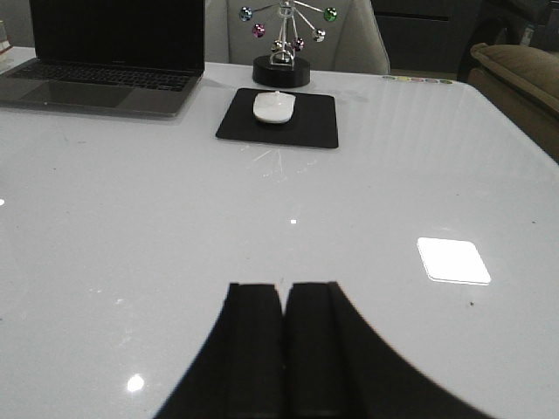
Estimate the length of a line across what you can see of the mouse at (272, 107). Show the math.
Real size: about 5.7 cm
Edges: (253, 107), (293, 107)
Apparent size = 293 - 253 = 40 px
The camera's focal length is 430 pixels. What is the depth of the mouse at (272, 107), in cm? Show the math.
Depth = focal length * real size / apparent size = 430 * 5.7 / 40 = 61.3 cm
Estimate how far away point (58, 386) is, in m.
0.260
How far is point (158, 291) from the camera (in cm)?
32.9
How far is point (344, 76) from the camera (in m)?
0.835
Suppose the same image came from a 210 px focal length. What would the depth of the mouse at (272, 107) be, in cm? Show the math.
Depth = focal length * real size / apparent size = 210 * 5.7 / 40 = 29.9 cm
